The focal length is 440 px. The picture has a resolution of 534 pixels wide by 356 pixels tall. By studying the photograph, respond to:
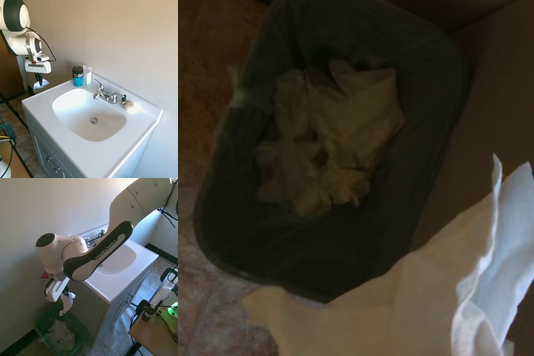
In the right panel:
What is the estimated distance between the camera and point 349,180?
0.785 metres

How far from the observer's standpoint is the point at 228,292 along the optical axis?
0.977m

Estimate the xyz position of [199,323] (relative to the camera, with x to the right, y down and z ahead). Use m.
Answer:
(-0.336, 0.315, 0.975)

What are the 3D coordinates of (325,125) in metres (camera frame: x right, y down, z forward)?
(-0.052, -0.090, 0.766)

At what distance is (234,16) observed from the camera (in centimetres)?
89.9

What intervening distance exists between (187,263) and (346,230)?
15.50 inches

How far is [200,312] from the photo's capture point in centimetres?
97.2

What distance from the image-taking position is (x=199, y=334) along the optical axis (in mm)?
978

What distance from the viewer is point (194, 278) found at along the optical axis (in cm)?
96.0

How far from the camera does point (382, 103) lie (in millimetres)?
734

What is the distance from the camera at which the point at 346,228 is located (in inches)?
30.51

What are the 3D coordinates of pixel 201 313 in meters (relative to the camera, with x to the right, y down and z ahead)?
(-0.333, 0.293, 0.973)

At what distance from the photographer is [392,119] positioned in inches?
29.25
